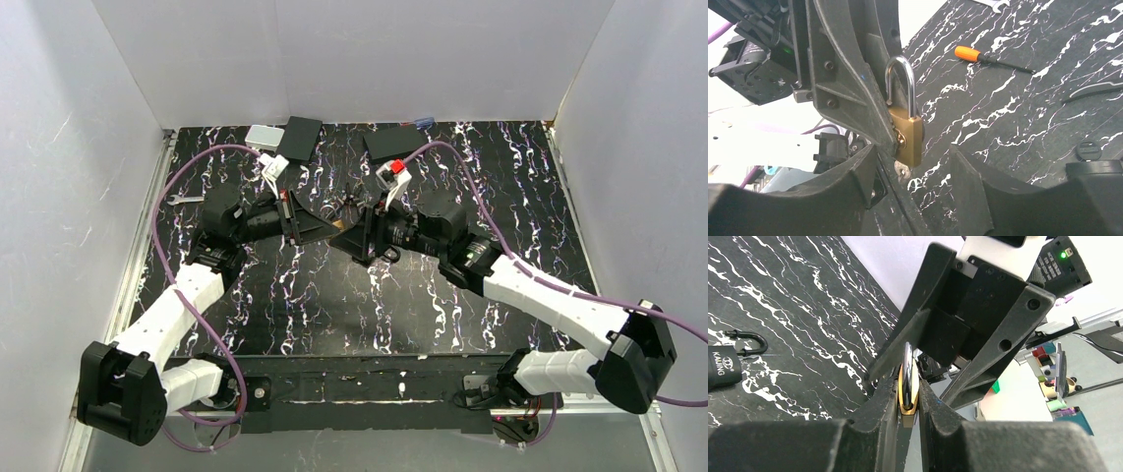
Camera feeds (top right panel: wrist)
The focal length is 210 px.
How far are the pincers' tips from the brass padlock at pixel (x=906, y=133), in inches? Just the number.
1.1
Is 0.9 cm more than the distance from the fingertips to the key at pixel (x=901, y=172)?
Nope.
